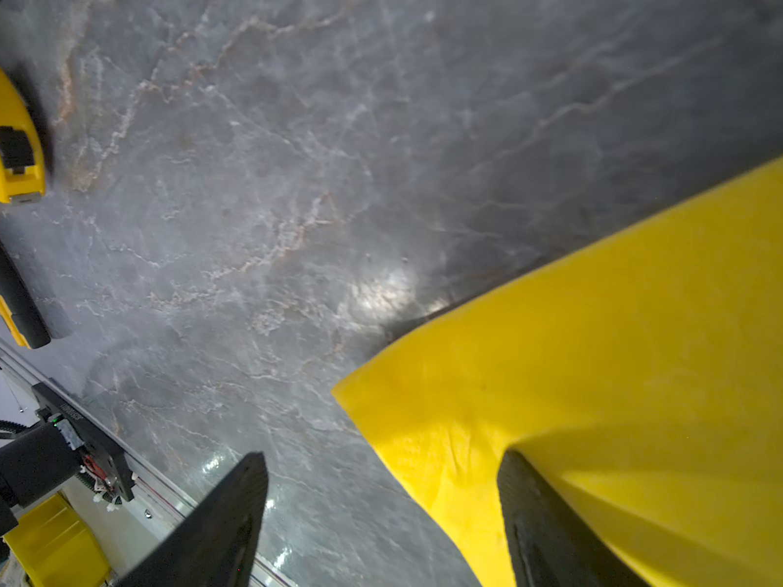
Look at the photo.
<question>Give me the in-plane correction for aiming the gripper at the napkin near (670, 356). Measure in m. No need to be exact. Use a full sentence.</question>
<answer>Aligning the claw with the napkin near (670, 356) in the gripper frame takes 0.06 m right and 0.05 m up.</answer>
